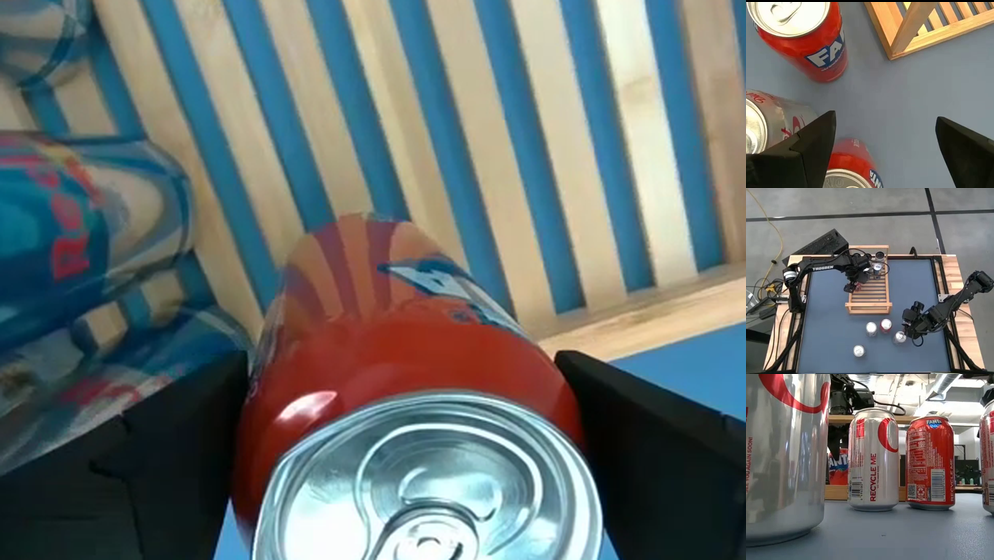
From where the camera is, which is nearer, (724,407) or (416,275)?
(416,275)

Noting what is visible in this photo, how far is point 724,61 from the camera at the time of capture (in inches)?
7.34

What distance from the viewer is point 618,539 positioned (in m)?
0.087

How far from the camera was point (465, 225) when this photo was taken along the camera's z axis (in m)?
0.198

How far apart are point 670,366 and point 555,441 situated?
16.5cm

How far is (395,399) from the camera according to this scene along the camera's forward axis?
0.238 feet

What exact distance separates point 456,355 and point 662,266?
158 millimetres

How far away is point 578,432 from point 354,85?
148mm

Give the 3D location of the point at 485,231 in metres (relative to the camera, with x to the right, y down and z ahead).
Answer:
(0.042, -0.018, 0.198)

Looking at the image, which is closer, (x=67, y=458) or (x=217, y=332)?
(x=67, y=458)

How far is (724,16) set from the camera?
0.184 meters

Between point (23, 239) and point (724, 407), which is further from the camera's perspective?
point (724, 407)

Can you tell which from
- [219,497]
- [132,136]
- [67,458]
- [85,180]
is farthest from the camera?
[132,136]

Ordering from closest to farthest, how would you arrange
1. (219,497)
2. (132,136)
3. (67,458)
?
(67,458) < (219,497) < (132,136)

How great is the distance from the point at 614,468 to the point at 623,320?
12.0 cm

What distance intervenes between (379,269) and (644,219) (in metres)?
0.138

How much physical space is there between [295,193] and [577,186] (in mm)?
106

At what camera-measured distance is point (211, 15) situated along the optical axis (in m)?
0.184

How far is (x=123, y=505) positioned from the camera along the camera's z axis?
0.194ft

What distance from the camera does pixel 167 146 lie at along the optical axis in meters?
0.190

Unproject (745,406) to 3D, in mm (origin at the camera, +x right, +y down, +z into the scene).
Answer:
(152, 51, 213)

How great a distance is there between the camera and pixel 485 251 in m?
0.200

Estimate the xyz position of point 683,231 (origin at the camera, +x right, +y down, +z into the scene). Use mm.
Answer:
(116, -18, 197)
